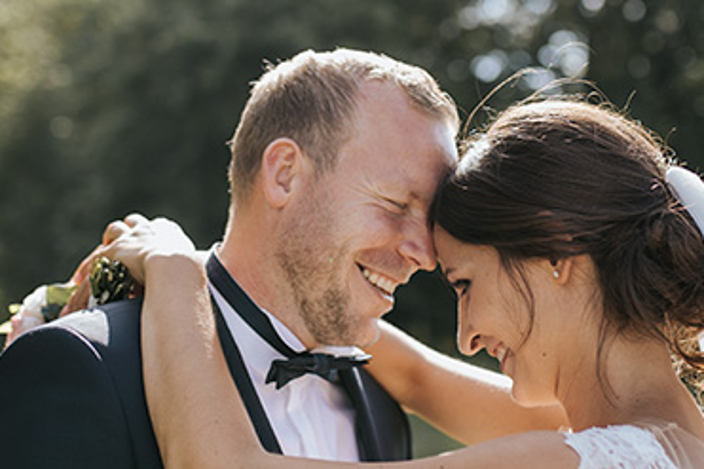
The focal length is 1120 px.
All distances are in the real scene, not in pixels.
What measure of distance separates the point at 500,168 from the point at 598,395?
1.97ft

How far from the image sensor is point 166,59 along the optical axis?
53.2 ft

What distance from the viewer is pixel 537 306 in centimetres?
276

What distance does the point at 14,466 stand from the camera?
2.21 metres

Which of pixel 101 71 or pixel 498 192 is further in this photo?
pixel 101 71

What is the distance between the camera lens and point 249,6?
15476mm

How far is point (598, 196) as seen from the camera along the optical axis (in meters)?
2.68

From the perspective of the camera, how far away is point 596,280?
272cm

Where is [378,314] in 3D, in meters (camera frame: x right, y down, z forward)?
(0.07, 0.20, 2.94)

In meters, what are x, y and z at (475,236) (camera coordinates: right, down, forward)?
(0.30, 0.00, 2.74)

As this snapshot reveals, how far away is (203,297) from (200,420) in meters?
0.39

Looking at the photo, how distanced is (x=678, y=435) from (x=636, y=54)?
47.7 ft

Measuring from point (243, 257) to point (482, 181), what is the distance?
0.66 meters

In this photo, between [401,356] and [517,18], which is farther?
[517,18]

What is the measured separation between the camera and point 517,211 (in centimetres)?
265

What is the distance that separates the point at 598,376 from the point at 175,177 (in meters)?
13.9

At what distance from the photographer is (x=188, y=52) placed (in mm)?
16010

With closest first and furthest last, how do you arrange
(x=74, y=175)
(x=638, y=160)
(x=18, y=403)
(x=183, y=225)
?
(x=18, y=403)
(x=638, y=160)
(x=183, y=225)
(x=74, y=175)

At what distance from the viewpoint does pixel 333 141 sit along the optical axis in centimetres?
276

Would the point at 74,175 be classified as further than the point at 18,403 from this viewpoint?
Yes

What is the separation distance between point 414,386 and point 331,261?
93 centimetres

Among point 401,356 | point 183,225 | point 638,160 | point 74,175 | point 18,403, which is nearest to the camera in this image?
point 18,403

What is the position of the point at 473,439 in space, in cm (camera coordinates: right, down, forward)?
(38, 64, 364)
